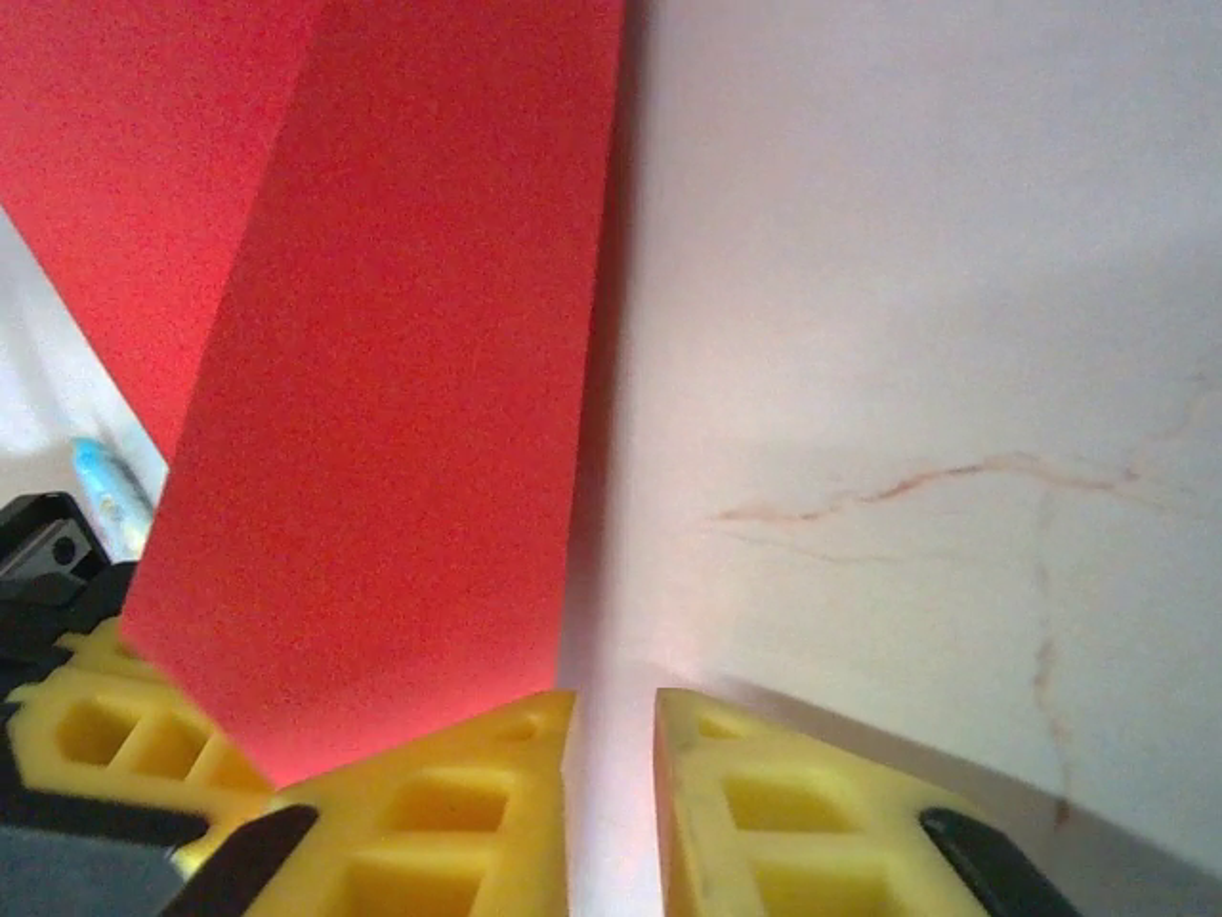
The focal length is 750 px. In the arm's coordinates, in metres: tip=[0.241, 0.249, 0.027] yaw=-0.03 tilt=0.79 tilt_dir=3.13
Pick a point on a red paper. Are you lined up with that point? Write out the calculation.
Red paper: pixel (350, 583)
Where the gripper would land if it went straight down: (700, 664)
Offset right in the image ≈ -0.033 m
Offset up in the image ≈ 0.013 m
Image right, in the arm's axes = (cos(yaw), sin(yaw)) = (cos(-0.03), sin(-0.03)) = (1.000, -0.030)
Image up, in the arm's axes = (-sin(yaw), cos(yaw)) = (0.030, 1.000)
Move = offset right · image right + offset up · image up = -0.033 · (1.000, -0.030) + 0.013 · (0.030, 1.000) = (-0.033, 0.014) m
Target = tip + move = (0.241, 0.249) + (-0.033, 0.014) = (0.208, 0.263) m
Distance to move = √((-0.033)² + 0.014²) = 0.036 m
Lined up (within 0.02 m)? 0.036 ≥ 0.02, so no
